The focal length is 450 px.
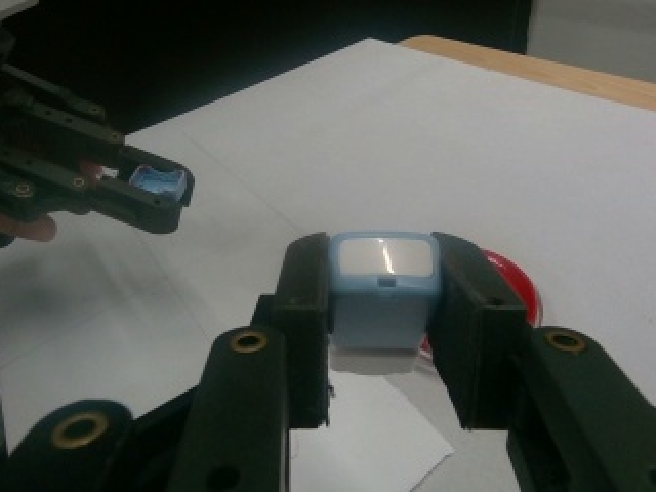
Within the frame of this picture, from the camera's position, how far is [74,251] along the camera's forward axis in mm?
342

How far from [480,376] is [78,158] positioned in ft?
0.788

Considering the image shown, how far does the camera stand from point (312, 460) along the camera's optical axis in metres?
0.196

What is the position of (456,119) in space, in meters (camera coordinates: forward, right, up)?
(0.401, 0.116, 0.115)

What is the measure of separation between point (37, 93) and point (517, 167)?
31.1 cm

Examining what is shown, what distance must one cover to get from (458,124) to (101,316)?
0.321 meters

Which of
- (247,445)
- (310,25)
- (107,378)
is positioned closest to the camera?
(247,445)

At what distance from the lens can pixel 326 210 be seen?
1.087 ft

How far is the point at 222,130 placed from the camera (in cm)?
45.7

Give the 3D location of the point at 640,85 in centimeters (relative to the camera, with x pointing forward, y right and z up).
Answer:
(44.0, 31.7, 16.3)

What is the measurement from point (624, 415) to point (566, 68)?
542 millimetres

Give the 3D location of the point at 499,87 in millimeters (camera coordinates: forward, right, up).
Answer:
(436, 170, 158)

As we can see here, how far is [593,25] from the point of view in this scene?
144.6 centimetres

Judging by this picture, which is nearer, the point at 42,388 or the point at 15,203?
the point at 15,203

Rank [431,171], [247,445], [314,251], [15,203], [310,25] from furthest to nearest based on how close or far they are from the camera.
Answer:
[310,25] → [431,171] → [15,203] → [314,251] → [247,445]

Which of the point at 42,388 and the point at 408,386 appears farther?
the point at 42,388

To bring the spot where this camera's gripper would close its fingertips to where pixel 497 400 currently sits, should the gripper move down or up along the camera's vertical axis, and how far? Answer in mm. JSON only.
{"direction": "down", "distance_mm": 20}

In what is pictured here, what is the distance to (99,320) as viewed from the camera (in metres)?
0.283

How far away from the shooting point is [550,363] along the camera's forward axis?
63mm

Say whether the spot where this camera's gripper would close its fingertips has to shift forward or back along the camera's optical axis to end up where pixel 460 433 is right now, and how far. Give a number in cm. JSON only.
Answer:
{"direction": "forward", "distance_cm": 8.2}

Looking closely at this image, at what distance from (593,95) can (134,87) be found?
592 millimetres

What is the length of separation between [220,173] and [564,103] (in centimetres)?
31.5

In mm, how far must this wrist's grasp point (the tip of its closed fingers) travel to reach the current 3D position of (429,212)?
210

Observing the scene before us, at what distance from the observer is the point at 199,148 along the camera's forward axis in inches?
17.20

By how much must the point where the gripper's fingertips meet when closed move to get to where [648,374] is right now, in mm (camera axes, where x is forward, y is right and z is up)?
(88, 136, -53)

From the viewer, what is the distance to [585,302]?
0.770 ft
